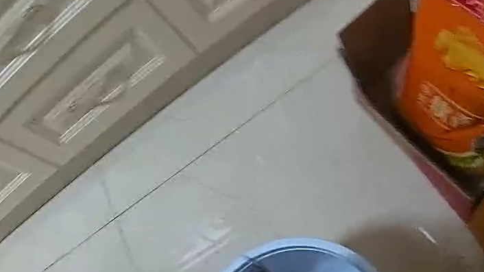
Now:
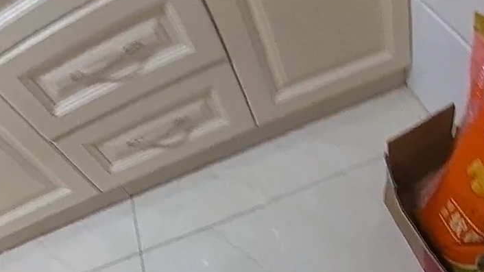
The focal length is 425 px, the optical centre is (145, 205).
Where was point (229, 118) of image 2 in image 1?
[165, 54]
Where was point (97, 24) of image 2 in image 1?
out of view
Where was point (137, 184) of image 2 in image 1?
[95, 148]
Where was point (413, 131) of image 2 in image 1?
[364, 16]
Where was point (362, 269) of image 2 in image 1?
[349, 180]
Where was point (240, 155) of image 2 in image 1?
[194, 88]
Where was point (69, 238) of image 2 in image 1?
[45, 220]
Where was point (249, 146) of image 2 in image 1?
[199, 78]
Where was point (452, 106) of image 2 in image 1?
out of view
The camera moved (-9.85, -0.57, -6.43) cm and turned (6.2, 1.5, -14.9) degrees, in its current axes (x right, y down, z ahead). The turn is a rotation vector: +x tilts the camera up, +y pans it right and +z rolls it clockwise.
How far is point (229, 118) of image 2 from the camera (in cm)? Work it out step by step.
In image 1: (165, 54)
Lens distortion: too large to triangulate
Estimated depth ≈ 89.9 cm
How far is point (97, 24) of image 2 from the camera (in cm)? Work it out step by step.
In image 1: out of view, so can't triangulate
Estimated depth ≈ 66.8 cm
